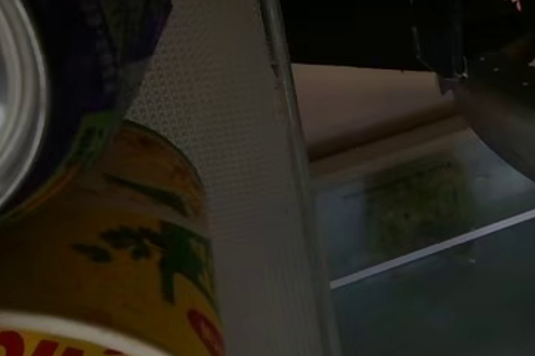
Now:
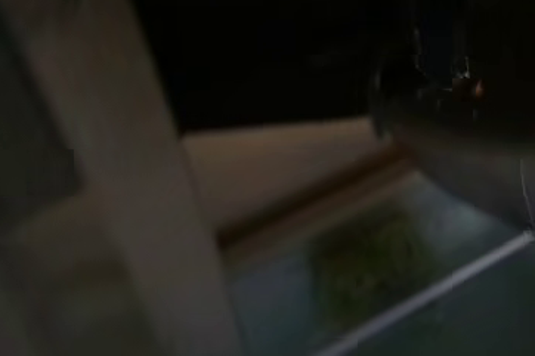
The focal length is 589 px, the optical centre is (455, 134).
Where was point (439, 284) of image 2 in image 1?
[477, 229]
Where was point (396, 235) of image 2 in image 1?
[445, 182]
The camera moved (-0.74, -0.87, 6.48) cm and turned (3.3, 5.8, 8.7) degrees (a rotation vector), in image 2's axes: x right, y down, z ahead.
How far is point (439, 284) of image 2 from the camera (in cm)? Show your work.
Match in image 1: (477, 229)
Lens distortion: small
Without the rotation = (477, 229) rotated by (-3.3, -5.8, -8.7) degrees = (434, 264)
Parallax in y = 264 − 284 = -20 px
Pixels from centre = 264 − 134 = 130 px
Depth = (focal length × move down − pixels from centre × move ahead) ÷ parallax = (589 × (-0.87) − 130 × 6.48) ÷ (-20) = (-512.43 − 842.4) ÷ (-20) = -1354.83 ÷ (-20) = 67.7 cm
